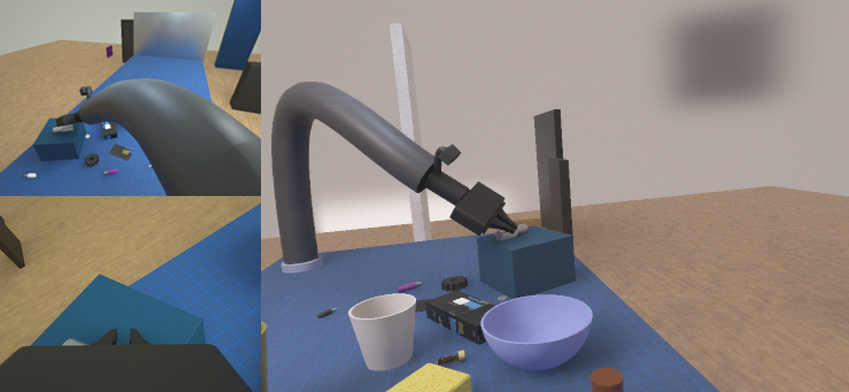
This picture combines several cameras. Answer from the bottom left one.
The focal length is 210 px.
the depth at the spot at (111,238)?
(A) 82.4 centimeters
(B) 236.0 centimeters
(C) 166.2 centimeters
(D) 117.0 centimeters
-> (C)
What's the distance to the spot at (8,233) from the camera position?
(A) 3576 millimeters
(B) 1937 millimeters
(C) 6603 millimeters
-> (B)
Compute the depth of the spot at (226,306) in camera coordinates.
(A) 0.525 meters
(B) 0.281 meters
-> (B)
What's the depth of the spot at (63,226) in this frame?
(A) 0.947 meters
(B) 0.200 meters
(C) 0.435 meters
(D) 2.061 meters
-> (D)
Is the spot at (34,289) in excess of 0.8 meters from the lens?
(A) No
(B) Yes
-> (B)
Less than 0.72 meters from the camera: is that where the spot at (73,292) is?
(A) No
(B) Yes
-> (A)
